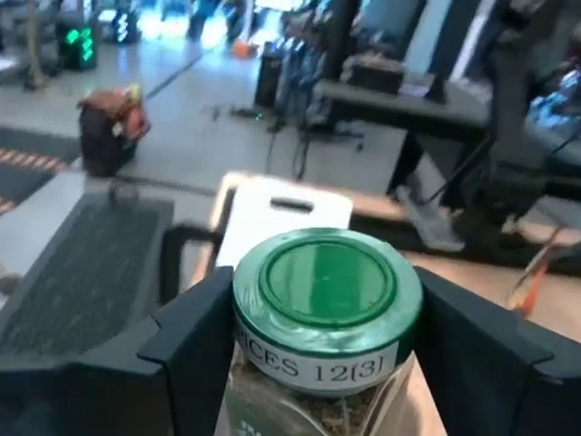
In camera coordinates, the spot at x=19, y=55 has a depth of 359.8 cm.
The camera sees the spot at x=495, y=142 at a depth of 54.2 cm.
The distance from the camera to the spot at x=362, y=167 is 316.3 cm.
